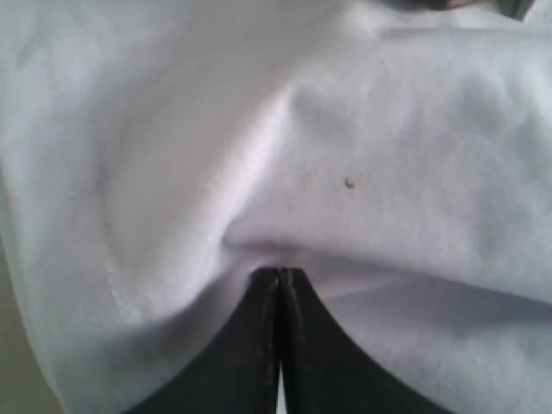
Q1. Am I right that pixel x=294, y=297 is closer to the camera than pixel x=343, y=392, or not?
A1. No.

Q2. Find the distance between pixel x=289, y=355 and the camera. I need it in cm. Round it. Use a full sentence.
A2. Pixel x=289, y=355 lies at roughly 9 cm from the camera.

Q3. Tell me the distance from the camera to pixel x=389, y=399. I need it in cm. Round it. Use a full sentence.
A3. The picture puts pixel x=389, y=399 at a depth of 6 cm.

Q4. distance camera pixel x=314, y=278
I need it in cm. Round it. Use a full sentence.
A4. Pixel x=314, y=278 lies at roughly 15 cm from the camera.

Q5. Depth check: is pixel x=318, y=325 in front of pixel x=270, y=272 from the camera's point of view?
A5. Yes.

